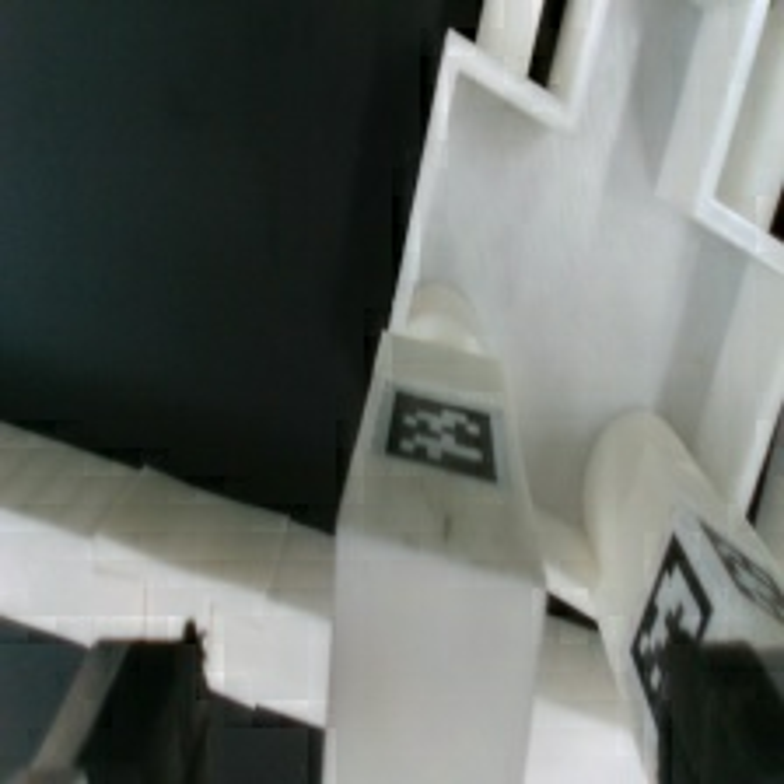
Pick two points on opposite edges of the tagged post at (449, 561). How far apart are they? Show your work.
True span ≈ 2.8 cm
Edge pixels: (336, 554), (542, 567)
Span in the image = √((542 - 336)² + (567 - 554)²) = 206 px
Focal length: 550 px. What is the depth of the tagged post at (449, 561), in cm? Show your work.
Depth = focal length · true span / span in the image = 550 · 2.8 / 206 = 7.5 cm
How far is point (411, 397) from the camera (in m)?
0.11
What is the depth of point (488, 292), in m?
0.17
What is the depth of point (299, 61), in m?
0.16
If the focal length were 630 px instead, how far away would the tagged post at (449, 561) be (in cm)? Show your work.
Depth = focal length · true span / span in the image = 630 · 2.8 / 206 = 8.6 cm
